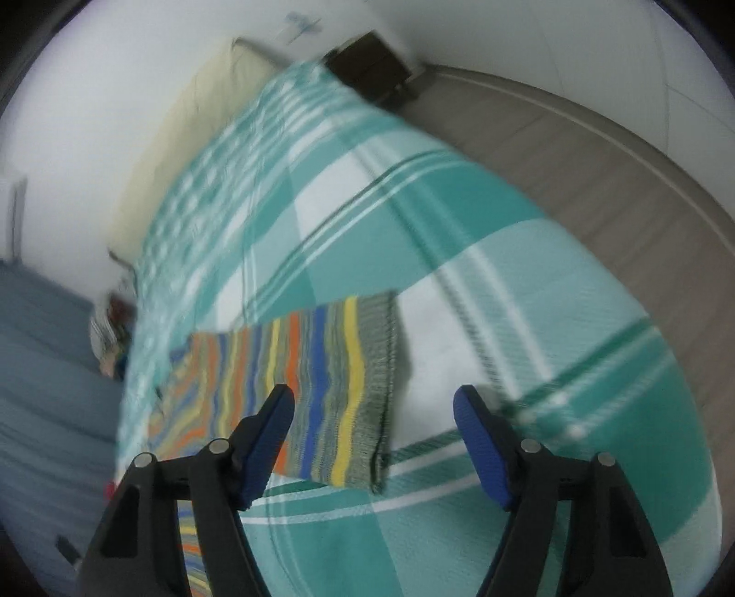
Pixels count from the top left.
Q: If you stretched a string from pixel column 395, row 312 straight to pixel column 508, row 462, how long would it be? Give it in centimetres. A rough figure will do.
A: 9 centimetres
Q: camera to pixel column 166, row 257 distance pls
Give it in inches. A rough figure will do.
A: 44 inches
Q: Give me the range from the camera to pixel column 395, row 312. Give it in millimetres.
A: 143 millimetres
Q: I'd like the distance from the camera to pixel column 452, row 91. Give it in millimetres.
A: 961 millimetres
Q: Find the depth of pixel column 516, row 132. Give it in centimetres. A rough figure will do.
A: 68 centimetres
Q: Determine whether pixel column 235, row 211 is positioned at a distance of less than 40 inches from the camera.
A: yes
